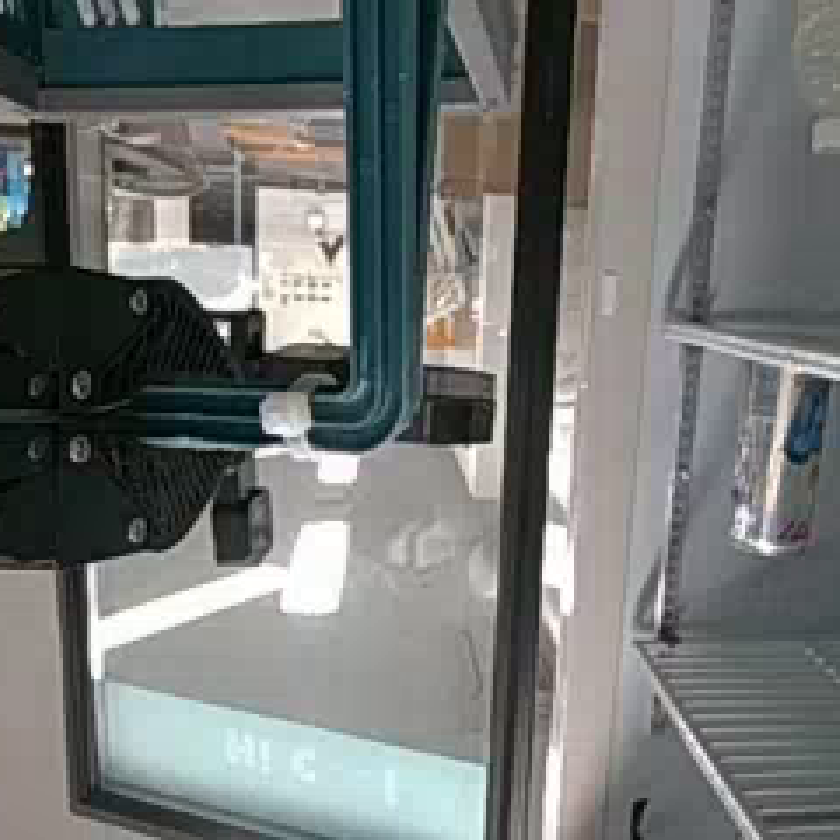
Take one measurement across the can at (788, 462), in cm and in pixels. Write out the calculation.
Real size ~ 4.9 cm
Opposite edges: (739, 457), (816, 466)
Size in the image = sqrt((816 - 739)**2 + (466 - 457)**2) = 78 px
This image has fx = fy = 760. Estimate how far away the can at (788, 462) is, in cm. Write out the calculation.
Distance = focal length * real size / size in the image = 760 * 4.9 / 78 = 47.7 cm
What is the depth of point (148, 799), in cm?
84.7
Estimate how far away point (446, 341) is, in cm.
69.1
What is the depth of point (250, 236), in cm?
74.6
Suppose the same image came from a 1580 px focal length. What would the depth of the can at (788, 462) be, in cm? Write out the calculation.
Distance = focal length * real size / size in the image = 1580 * 4.9 / 78 = 99.3 cm
